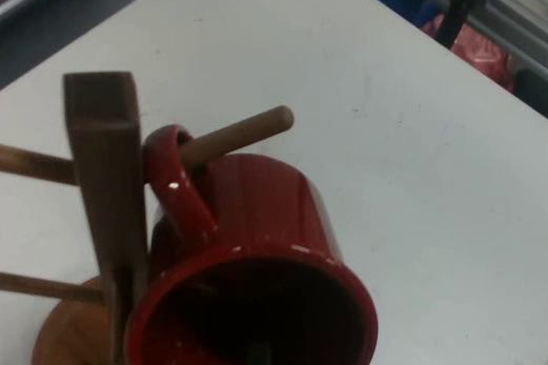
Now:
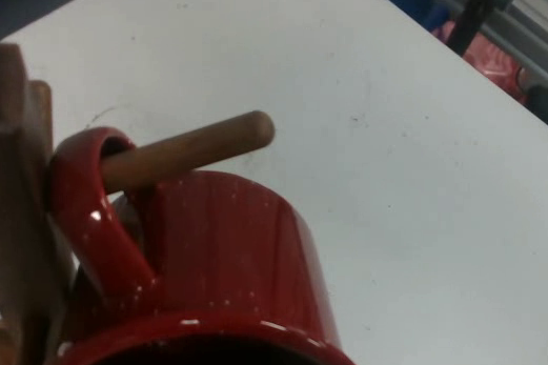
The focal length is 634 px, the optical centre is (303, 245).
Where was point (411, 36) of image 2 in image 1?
[402, 33]
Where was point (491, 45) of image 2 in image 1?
[480, 35]
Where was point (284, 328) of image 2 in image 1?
[308, 250]
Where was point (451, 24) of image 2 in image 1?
[441, 17]
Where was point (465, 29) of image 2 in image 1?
[450, 25]
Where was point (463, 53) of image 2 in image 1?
[451, 45]
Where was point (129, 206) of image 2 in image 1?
[193, 180]
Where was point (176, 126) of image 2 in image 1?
[200, 126]
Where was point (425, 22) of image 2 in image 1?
[415, 19]
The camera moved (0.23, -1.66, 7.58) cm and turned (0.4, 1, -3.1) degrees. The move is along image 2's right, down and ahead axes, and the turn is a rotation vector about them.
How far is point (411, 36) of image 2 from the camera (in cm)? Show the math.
Match in image 1: (402, 33)
Lens distortion: small
Without the rotation = (402, 33) rotated by (-0.4, -1, 3.1) degrees = (402, 44)
Disparity in x = 402 − 411 = -9 px, too small to triangulate
Estimated depth ≈ 62.1 cm
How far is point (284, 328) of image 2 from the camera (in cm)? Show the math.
Match in image 1: (308, 250)
Lens distortion: small
Without the rotation = (308, 250) rotated by (-0.4, -1, 3.1) degrees = (297, 254)
Disparity in y = 254 − 328 = -74 px
Pixels from centre = 254 − 245 = 9 px
Depth = (focal length × move down − pixels from centre × move ahead) / disparity = (634 × (-1.66) − 9 × 7.58) / (-74) = (-1052.44 − 68.22) / (-74) = -1120.66 / (-74) = 15.1 cm
